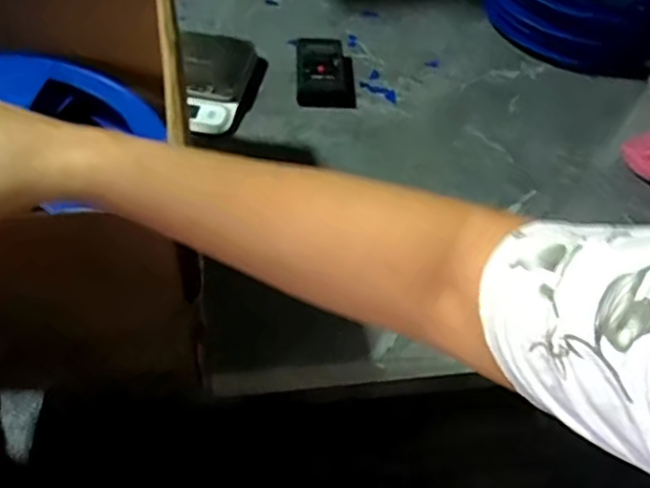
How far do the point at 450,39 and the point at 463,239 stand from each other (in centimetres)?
83.2

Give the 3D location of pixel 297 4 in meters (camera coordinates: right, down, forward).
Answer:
(-0.047, -0.409, 1.099)

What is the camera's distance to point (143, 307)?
0.50m

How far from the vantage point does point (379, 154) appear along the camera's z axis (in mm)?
887

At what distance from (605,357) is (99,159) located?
0.787ft

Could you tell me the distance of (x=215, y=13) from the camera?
1108mm

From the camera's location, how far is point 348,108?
0.94 m

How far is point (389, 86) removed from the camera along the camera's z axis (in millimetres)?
983

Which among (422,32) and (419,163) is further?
(422,32)

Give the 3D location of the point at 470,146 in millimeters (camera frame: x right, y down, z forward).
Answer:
(202, -135, 893)

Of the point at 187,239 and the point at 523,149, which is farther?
the point at 523,149

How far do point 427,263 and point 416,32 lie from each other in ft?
2.71

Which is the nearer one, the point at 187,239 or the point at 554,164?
the point at 187,239

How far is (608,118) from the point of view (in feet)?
3.16

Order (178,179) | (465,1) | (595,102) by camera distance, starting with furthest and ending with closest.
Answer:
(465,1) > (595,102) > (178,179)

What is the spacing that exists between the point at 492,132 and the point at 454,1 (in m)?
0.34

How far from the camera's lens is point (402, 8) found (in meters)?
1.12

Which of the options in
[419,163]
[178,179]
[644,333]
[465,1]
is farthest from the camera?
[465,1]

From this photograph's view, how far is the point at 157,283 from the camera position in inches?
19.44

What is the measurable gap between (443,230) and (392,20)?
849 mm

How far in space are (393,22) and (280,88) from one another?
26.5 cm

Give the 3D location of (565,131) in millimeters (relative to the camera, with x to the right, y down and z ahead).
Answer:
(353, -165, 945)

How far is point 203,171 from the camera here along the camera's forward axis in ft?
1.06
